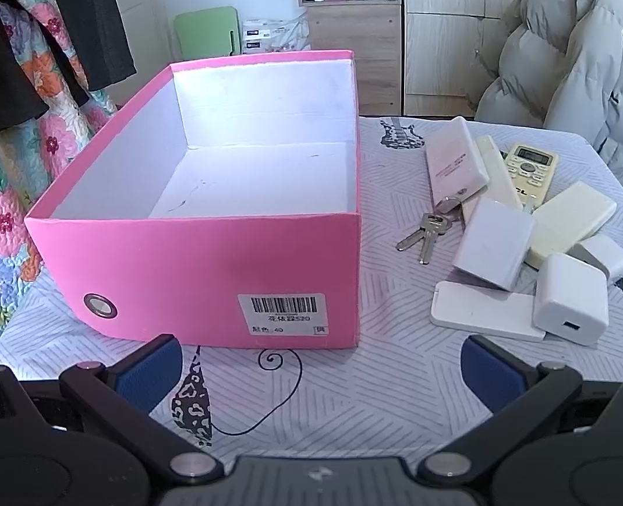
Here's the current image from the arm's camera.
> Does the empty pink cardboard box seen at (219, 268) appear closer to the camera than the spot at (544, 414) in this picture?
No
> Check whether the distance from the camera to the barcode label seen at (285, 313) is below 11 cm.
No
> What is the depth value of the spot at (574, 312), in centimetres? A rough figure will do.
24 cm
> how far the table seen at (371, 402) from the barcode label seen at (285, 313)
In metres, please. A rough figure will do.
0.07 m
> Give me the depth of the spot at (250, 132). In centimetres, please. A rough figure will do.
47 cm
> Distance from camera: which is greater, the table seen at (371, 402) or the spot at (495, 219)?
The spot at (495, 219)
